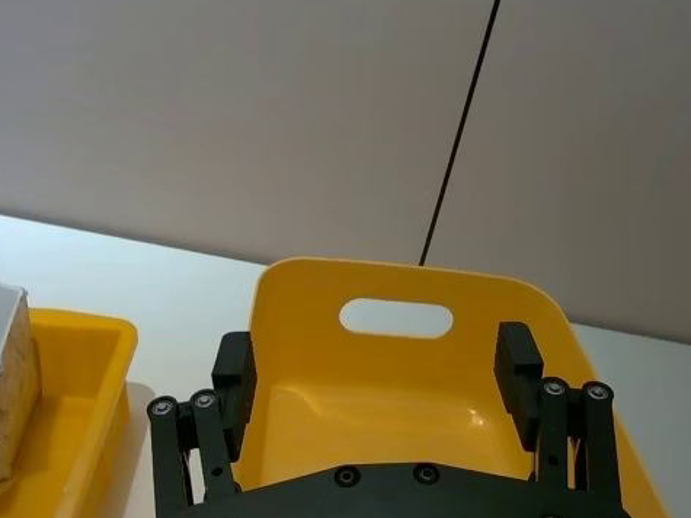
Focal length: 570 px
Tell me the distance between the camera and the point at column 678, row 58.
A. 0.187 m
B. 0.404 m
C. 0.871 m
D. 0.087 m
B.
Estimate how far from the lens the point at column 642, row 514 is.
A. 0.274 m
B. 0.439 m
A.
What distance is there between the point at column 233, row 106 and the point at column 256, row 53?
A. 0.097 m
B. 0.013 m
C. 0.050 m
D. 0.026 m
C.
Relative to the camera, is the point at column 543, row 230 nearer than the point at column 415, row 50?
A. Yes
B. No
B.
I'm checking: the point at column 376, row 152 further than 0.23 m from the camera?
A. No
B. Yes
B.
what is distance of the point at column 233, row 106 to the camera
A. 0.468 m
B. 0.951 m
A.
